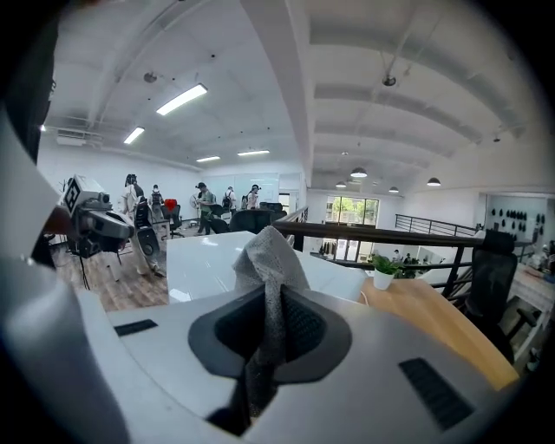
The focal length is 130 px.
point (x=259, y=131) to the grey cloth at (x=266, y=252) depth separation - 13.0 feet
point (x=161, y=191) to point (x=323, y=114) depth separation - 4.7 feet
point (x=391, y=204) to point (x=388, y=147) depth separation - 5.3 feet
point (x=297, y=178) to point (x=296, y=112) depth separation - 13.1 feet
